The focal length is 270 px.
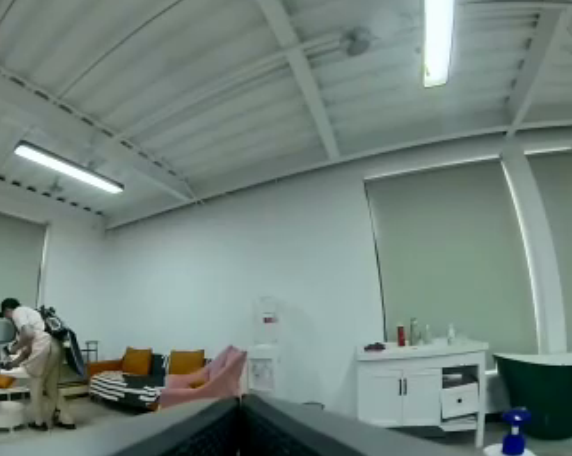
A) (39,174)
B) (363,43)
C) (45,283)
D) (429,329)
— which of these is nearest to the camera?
(363,43)

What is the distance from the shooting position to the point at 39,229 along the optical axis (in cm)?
290.7

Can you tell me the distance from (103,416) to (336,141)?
147.59 inches

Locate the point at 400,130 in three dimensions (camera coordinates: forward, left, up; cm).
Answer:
(258.0, -112.8, 96.4)

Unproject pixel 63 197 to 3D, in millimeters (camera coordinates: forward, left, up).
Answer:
(3027, 3083, 531)

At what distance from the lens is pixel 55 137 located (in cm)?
181.0

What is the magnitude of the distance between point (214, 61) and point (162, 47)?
360mm

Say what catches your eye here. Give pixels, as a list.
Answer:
- bottle (507, 442)

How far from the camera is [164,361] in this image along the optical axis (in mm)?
2730

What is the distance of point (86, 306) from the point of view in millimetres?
3194

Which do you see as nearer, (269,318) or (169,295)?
(269,318)

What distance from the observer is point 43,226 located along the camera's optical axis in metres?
2.954

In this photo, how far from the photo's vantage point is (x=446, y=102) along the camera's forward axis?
7.433 feet

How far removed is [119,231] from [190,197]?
1635mm

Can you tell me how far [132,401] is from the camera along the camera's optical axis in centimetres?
205.1

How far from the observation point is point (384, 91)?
2.147 metres

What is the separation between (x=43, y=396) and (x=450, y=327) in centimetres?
366.2

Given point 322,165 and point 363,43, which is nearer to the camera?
point 363,43
